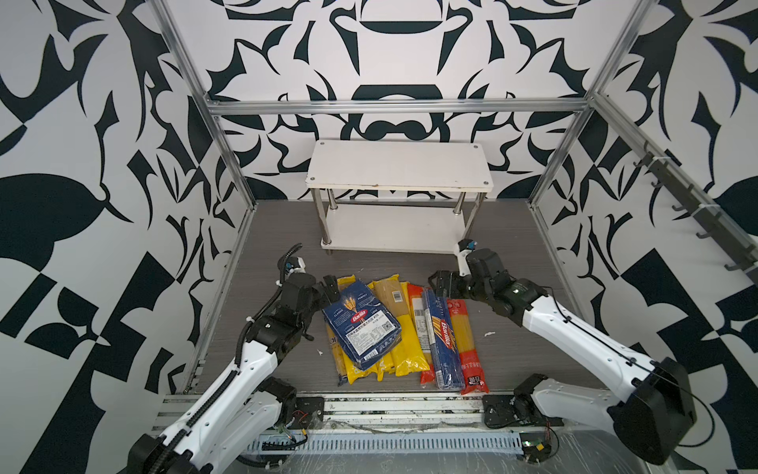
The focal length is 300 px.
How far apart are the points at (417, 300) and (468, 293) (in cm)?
23.8
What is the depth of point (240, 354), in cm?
50.9
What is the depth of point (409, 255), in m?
1.068
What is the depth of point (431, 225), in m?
1.081
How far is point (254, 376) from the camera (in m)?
0.494
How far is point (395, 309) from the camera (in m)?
0.891
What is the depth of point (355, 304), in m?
0.822
